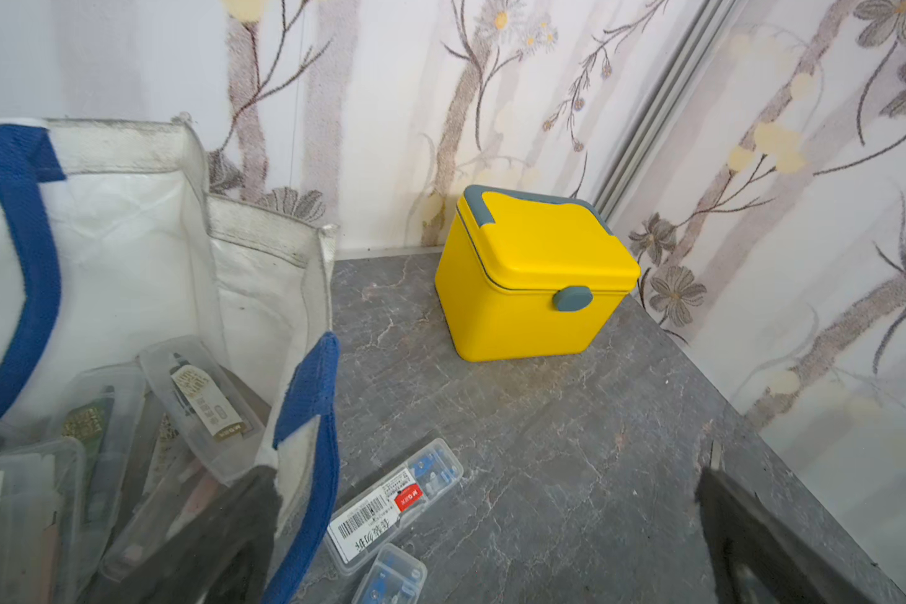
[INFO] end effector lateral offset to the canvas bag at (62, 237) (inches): left by 10
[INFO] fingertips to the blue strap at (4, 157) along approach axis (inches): 6
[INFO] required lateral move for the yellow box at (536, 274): right
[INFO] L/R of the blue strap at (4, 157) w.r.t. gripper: left
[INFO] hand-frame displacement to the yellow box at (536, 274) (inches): right by 2; down by 5; forward by 12
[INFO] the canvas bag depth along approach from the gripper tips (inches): 6
